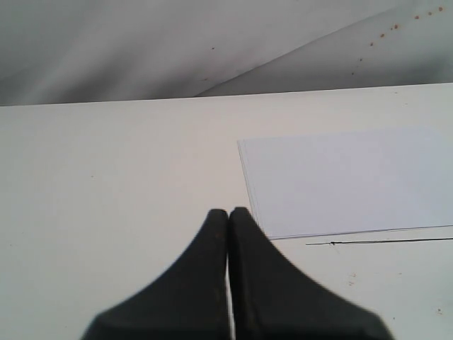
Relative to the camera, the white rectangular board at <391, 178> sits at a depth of 44.9 cm.
